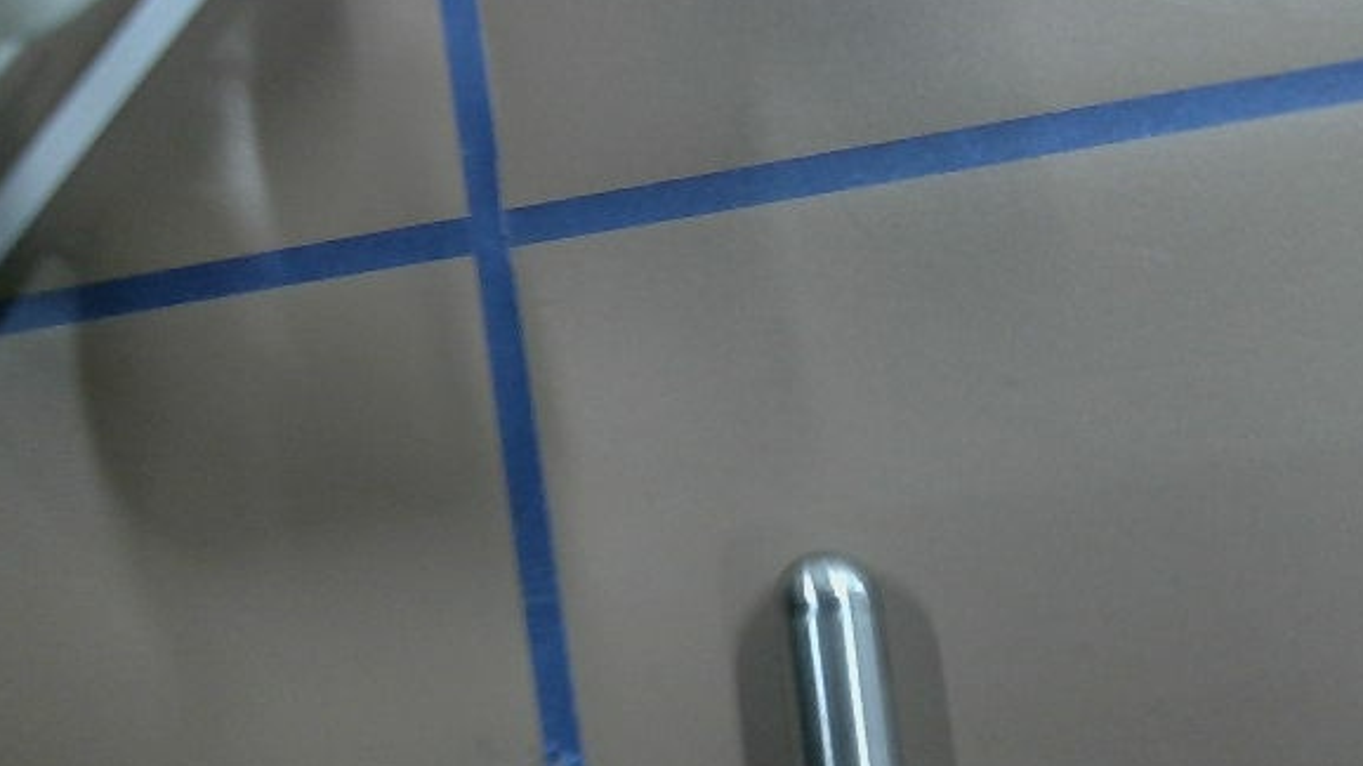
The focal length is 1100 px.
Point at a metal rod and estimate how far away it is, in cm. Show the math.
Location: (831, 597)
Opposite edges: (806, 749), (895, 738)
Size in the image = sqrt((895 - 806)**2 + (749 - 738)**2) = 90 px
Actual size ~ 2.1 cm
Depth = focal length * actual size / size in the image = 1100 * 2.1 / 90 = 25.7 cm
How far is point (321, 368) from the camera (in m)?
0.28
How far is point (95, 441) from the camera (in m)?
0.29
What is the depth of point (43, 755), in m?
0.28
